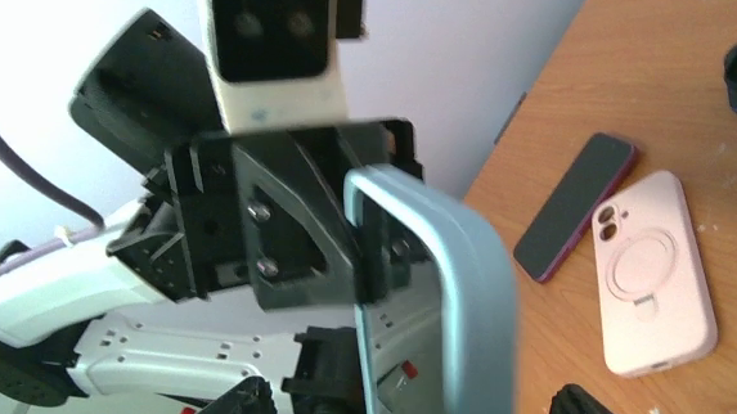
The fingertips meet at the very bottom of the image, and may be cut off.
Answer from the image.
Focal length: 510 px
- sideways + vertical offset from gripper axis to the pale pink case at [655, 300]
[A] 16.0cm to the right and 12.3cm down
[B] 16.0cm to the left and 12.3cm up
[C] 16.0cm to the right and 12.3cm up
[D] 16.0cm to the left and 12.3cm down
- [A] 16.0cm to the right and 12.3cm down
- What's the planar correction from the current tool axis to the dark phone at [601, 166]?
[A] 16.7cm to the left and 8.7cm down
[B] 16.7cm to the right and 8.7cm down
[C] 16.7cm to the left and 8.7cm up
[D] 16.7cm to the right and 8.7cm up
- [B] 16.7cm to the right and 8.7cm down
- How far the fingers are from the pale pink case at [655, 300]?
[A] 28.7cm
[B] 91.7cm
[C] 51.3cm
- [A] 28.7cm
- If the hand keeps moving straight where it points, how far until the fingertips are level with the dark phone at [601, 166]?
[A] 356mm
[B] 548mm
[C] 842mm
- [A] 356mm
